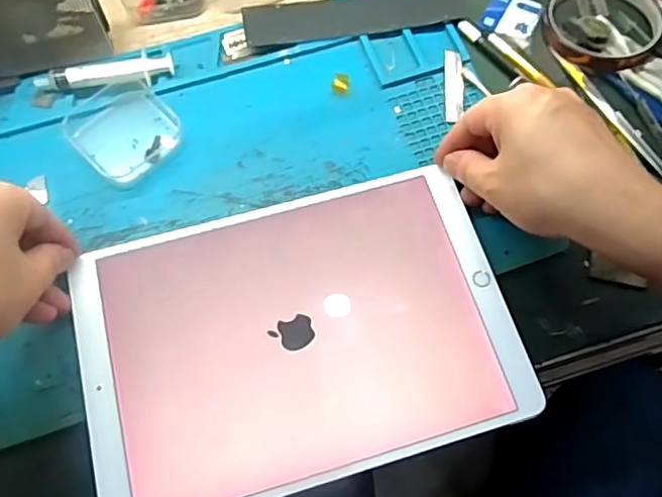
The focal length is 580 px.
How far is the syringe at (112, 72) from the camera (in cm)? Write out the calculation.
Endpoints: (38, 87), (173, 61)
Physical size ≈ 9.5 cm
Size in pixels = √((173 - 38)² + (87 - 61)²) = 137 px
Distance = focal length × physical size / size in pixels = 580 × 9.5 / 137 = 40.2 cm
